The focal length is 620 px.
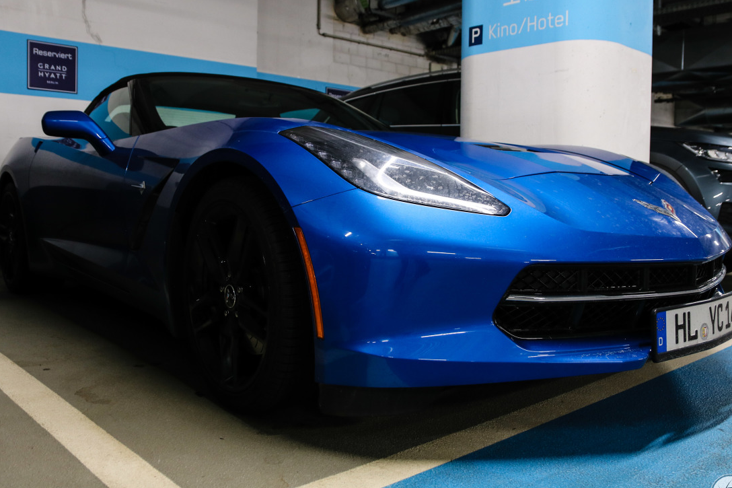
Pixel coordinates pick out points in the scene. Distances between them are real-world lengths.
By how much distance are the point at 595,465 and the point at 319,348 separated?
0.66 m

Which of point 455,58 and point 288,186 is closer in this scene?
point 288,186

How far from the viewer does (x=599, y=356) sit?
137 centimetres

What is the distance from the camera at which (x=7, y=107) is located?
547 cm

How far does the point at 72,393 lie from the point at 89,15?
5.14m

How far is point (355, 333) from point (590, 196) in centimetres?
73

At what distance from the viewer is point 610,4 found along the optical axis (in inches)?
131

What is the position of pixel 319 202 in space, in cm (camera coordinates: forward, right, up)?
(136, -10, 9)

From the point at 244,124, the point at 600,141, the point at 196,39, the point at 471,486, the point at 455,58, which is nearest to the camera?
the point at 471,486

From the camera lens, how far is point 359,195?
1.33 metres

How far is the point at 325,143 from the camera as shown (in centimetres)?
151

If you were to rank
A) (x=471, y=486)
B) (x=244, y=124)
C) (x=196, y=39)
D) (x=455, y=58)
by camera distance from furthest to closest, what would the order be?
(x=455, y=58)
(x=196, y=39)
(x=244, y=124)
(x=471, y=486)

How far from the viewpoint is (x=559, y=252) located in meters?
1.34

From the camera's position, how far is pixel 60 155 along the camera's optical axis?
105 inches

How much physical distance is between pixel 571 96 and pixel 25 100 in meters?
4.75

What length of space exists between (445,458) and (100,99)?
240cm

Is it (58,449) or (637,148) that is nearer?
(58,449)

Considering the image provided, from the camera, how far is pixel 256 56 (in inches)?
293

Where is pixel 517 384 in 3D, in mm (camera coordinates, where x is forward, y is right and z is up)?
(1755, 430, -396)

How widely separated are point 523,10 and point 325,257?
8.92ft

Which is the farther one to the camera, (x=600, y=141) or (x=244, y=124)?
(x=600, y=141)

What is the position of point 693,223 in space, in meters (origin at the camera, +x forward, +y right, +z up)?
(1.68, 0.90, 0.06)

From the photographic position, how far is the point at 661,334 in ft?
4.63
